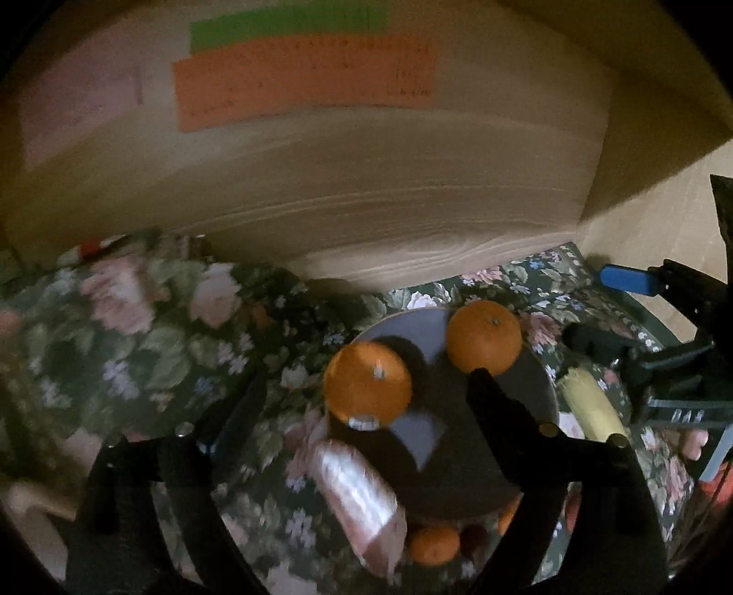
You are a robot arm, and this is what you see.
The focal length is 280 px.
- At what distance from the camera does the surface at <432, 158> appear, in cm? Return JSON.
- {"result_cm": 23.0}
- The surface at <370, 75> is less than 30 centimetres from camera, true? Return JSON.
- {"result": true}
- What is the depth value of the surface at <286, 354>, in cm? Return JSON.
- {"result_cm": 21.8}
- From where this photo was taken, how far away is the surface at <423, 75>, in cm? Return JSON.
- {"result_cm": 17.4}
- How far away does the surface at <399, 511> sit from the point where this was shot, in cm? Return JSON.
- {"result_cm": 12.5}
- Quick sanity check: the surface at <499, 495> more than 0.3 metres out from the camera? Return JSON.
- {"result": false}
